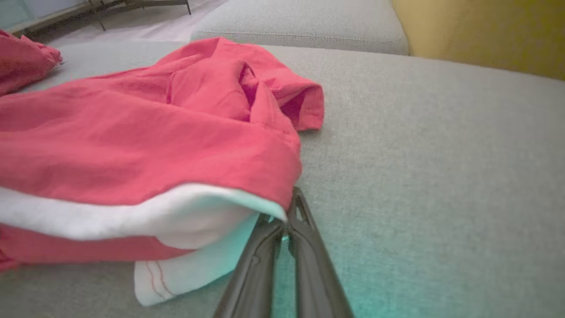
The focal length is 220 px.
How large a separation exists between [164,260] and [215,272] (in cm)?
2.8

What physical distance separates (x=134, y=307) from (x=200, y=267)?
0.045m

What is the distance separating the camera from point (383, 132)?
0.178 metres

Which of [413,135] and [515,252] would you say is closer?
[515,252]

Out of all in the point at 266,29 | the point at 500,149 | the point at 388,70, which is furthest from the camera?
the point at 266,29

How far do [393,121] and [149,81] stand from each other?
8.13 inches

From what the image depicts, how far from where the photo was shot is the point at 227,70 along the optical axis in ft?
0.484

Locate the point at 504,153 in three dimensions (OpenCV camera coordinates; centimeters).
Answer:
(17.3, -1.8, 16.3)

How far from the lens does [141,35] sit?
1.576 m

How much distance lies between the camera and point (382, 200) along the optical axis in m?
0.139

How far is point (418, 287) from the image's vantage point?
110mm

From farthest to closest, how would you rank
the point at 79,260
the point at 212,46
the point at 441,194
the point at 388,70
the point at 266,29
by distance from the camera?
the point at 266,29
the point at 388,70
the point at 212,46
the point at 441,194
the point at 79,260

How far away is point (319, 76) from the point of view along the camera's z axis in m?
0.241

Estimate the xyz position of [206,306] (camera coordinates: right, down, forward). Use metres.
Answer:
(-0.039, 0.066, 0.109)

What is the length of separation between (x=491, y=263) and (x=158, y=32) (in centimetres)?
214.8

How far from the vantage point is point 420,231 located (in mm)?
126

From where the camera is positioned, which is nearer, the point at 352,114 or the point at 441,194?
the point at 441,194

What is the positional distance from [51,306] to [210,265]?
0.329 feet

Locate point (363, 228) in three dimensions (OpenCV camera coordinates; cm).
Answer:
(4.7, 3.0, 12.9)

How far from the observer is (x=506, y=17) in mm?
342

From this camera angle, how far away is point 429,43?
45.2 cm

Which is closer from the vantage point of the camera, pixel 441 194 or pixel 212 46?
pixel 441 194

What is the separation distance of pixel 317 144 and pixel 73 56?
428 millimetres
